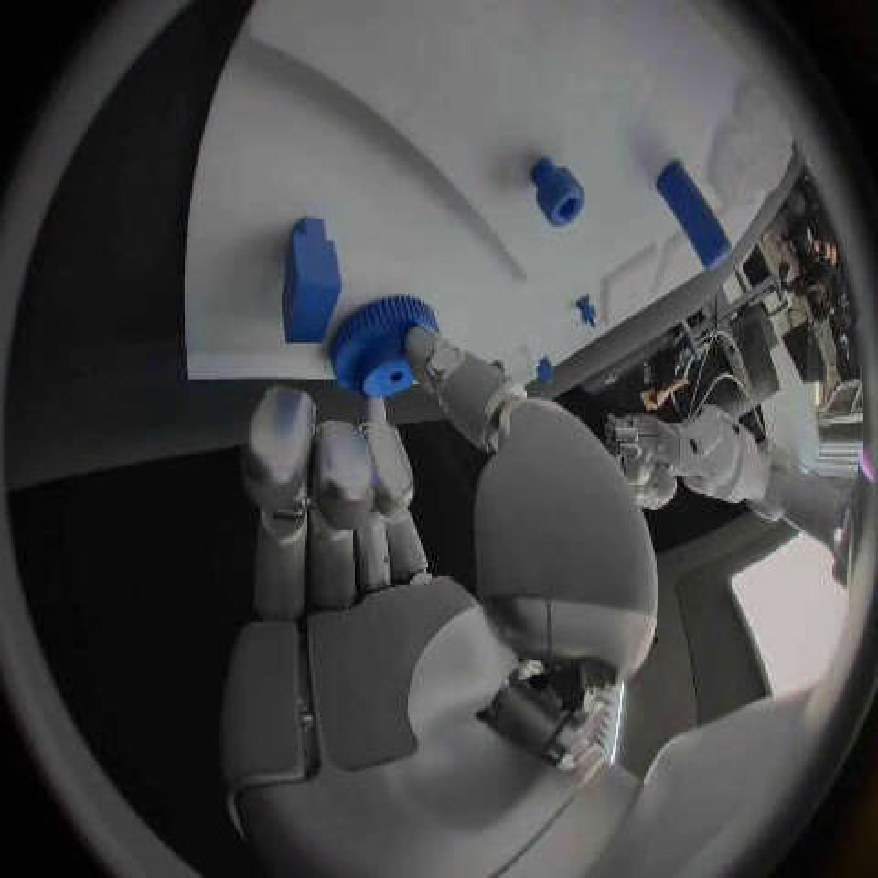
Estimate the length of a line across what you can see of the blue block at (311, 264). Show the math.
True span ≈ 3.2 cm
Edge pixels: (311, 218), (311, 342)
Span in pixels = 342 − 218 = 124 px
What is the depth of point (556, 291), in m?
0.155
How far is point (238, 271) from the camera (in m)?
0.062
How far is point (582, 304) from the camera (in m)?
0.174
